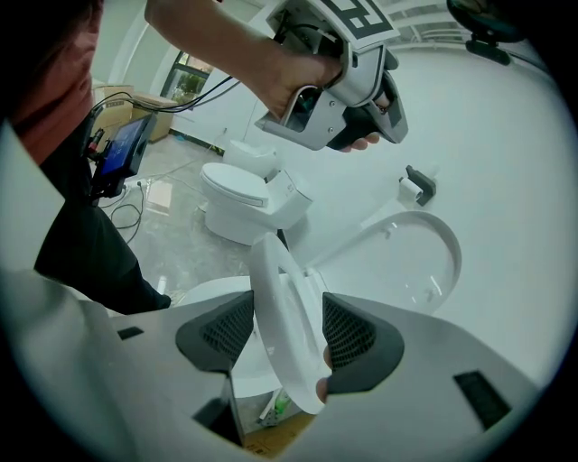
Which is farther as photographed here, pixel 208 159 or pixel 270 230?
pixel 208 159

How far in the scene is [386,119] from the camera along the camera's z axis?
0.101 metres

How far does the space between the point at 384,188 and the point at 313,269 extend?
60.0 cm

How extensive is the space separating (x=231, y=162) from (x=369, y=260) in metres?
1.647

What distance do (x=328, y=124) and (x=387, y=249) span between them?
0.484 meters

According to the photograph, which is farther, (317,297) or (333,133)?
(317,297)

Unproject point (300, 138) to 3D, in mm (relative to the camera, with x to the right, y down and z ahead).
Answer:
(9, -70, 94)

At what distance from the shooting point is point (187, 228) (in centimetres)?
82.2

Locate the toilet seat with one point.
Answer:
(281, 272)

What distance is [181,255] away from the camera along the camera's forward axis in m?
0.679

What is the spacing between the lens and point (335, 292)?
48.8 centimetres

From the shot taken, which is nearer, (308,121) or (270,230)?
(308,121)

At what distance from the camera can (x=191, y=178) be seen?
1.175m

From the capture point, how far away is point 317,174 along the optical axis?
1.159 meters

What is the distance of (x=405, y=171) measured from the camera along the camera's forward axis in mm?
569

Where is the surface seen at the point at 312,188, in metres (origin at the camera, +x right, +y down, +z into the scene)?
(0.217, -0.358, 1.166)

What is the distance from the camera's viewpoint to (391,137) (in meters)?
0.118

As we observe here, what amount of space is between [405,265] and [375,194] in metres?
0.479
